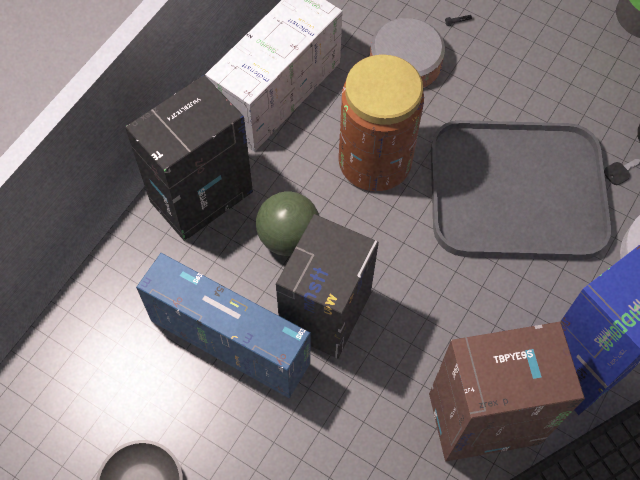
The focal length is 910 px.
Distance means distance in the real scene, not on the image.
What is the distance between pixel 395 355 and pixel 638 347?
0.869 ft

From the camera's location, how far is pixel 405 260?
0.96m

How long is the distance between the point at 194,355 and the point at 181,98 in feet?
0.84

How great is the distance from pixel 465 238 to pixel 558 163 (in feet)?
0.47

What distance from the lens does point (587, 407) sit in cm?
88.1

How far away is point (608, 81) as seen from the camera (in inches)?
41.91

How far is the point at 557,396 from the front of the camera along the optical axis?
0.73 m

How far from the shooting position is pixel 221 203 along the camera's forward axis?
963 mm

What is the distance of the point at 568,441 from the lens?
34.59 inches

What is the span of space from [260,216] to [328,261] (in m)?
0.13

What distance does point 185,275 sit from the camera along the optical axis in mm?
853

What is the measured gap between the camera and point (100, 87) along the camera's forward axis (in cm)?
86.2

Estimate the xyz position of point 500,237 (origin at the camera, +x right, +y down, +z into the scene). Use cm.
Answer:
(19.2, -0.3, 97.1)

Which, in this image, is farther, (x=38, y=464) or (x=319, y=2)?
(x=319, y=2)

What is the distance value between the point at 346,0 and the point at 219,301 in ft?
1.51

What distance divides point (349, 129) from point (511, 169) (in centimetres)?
20.9

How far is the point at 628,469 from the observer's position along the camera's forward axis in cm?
85.1

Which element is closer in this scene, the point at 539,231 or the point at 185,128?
the point at 185,128

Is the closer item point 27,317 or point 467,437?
point 467,437

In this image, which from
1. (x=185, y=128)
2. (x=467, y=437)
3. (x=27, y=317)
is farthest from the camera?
(x=27, y=317)

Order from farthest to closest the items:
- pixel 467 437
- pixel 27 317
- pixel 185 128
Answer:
pixel 27 317, pixel 185 128, pixel 467 437

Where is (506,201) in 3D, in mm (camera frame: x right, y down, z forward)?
(203, -42, 990)

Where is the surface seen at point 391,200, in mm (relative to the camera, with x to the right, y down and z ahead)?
(78, -43, 993)
